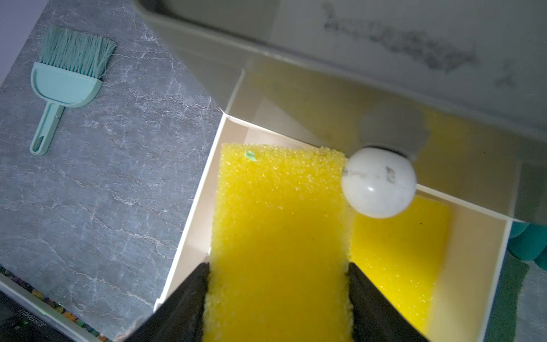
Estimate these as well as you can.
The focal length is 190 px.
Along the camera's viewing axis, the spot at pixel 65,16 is 32.3 cm out.
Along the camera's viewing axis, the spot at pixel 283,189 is 8.2 cm out.
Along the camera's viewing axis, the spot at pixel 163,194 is 27.3 cm out.
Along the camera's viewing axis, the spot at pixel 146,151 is 28.3 cm out.
